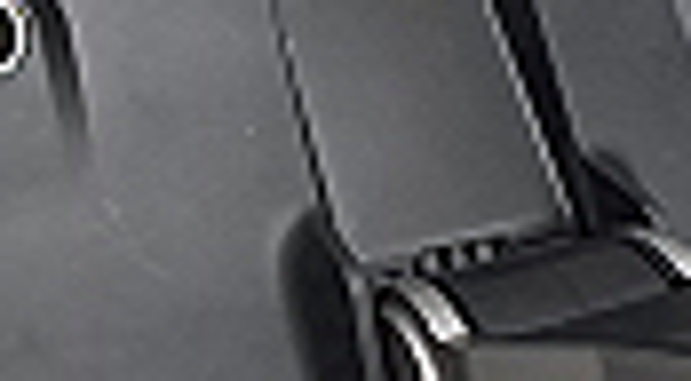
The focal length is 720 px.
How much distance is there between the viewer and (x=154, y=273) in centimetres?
41.1

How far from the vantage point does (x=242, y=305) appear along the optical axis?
1.365 ft

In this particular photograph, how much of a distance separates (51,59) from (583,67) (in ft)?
1.180

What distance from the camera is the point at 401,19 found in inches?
21.22

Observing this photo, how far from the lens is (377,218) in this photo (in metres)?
0.480

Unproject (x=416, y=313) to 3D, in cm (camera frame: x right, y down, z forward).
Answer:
(3.7, 6.3, 36.9)

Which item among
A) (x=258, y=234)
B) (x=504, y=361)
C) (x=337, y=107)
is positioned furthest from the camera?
(x=337, y=107)

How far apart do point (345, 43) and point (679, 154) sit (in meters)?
0.258

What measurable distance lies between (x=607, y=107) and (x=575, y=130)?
0.108 feet

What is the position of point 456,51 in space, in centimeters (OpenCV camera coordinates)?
(8.3, -10.4, 54.2)

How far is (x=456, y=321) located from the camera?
36.3cm

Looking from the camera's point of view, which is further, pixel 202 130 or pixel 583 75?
pixel 583 75

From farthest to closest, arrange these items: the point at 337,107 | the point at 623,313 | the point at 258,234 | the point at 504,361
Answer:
the point at 337,107 → the point at 258,234 → the point at 623,313 → the point at 504,361

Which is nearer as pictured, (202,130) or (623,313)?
(623,313)

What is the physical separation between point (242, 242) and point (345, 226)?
78 mm

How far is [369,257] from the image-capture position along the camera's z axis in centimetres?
46.8

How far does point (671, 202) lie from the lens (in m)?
0.519

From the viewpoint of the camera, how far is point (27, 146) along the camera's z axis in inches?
16.09

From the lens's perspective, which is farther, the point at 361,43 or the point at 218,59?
the point at 361,43

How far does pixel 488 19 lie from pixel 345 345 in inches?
11.47

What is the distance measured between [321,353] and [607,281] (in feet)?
0.558

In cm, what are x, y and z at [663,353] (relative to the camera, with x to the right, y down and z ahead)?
(12.3, 6.3, 27.9)

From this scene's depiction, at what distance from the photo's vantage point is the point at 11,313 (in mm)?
390
